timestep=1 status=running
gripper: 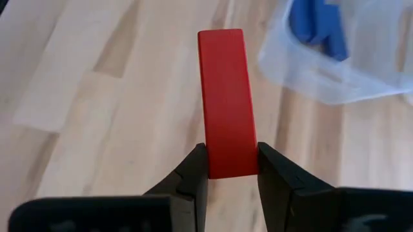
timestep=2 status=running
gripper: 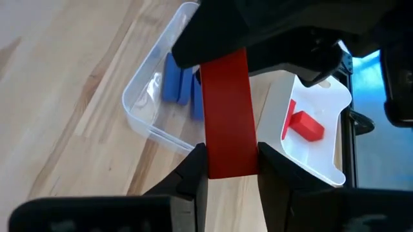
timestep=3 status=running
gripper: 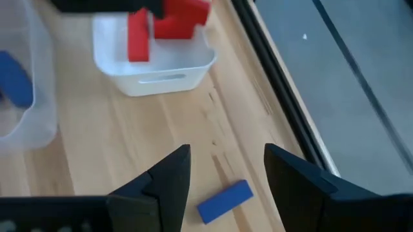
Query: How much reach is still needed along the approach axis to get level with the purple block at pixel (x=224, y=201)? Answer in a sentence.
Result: Depth-wise, along the approach, the purple block at pixel (x=224, y=201) lies in front of the fingers by 12.3 centimeters.
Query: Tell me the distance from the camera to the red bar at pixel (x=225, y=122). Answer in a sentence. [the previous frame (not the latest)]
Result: The distance between the lens and the red bar at pixel (x=225, y=122) is 10.1 centimeters.
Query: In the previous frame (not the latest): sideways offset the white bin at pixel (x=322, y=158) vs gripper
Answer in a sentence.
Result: Seen from the wrist camera, the white bin at pixel (x=322, y=158) is offset from the fingertips by 19.4 centimeters to the right.
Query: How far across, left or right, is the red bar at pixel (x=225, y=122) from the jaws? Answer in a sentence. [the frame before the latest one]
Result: The lateral move that lines the hand up with the red bar at pixel (x=225, y=122) is 0.3 centimeters to the left.
